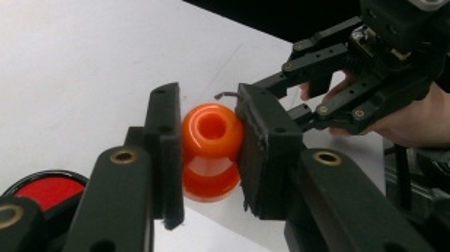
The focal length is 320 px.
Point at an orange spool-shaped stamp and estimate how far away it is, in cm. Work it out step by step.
Pixel: (213, 131)
Endpoints: (212, 104), (212, 200)
Size in pixels = 200 - 104 = 96 px
True size ≈ 3.1 cm
Distance = focal length × true size / size in pixels = 320 × 3.1 / 96 = 10.3 cm
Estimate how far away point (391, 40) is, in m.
0.198
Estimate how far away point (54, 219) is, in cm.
7.0
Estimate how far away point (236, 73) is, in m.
0.383
